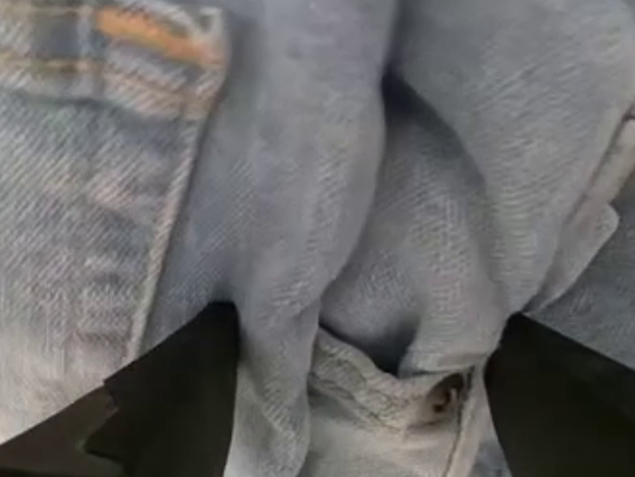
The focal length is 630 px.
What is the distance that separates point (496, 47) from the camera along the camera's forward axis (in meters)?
0.083

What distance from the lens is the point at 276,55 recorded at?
0.085 meters

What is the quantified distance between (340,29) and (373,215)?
0.087 ft

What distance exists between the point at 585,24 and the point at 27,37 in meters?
0.077

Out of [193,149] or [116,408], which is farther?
[193,149]

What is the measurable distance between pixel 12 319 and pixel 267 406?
0.049m

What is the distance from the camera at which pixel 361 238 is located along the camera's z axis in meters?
0.093

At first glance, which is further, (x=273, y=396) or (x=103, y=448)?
(x=273, y=396)

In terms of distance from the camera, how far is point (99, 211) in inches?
3.88

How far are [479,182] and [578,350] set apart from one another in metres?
0.026

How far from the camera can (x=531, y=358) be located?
8.7cm

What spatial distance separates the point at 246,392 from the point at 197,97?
1.85 inches

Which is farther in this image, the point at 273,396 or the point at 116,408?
the point at 273,396

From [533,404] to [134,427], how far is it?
0.175 feet

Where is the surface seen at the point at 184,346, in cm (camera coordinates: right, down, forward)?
(-1.8, 1.5, 8.5)

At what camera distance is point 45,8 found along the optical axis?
0.288 feet

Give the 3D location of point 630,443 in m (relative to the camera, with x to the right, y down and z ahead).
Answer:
(0.033, 0.021, 0.066)

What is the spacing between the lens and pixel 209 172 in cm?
9.5

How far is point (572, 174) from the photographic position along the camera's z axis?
0.280 feet

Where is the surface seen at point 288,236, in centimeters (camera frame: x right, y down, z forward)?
(-0.4, 0.0, 9.2)

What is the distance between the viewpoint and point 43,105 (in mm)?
93
